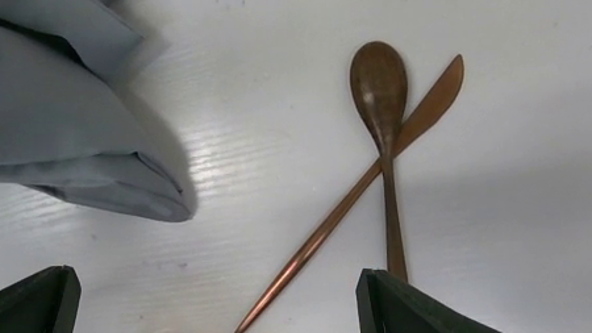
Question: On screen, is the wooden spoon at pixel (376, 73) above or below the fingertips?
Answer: The wooden spoon at pixel (376, 73) appears above the fingertips in the frame.

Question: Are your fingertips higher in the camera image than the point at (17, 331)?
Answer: Yes.

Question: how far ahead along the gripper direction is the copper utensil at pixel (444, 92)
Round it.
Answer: Roughly 16 centimetres.

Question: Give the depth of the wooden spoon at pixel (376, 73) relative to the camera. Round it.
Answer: Close to 29 centimetres.

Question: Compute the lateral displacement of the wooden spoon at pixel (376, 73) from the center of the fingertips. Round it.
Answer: Estimate: 8 centimetres right.

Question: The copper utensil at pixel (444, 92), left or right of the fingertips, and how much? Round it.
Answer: For the copper utensil at pixel (444, 92): 12 centimetres right.

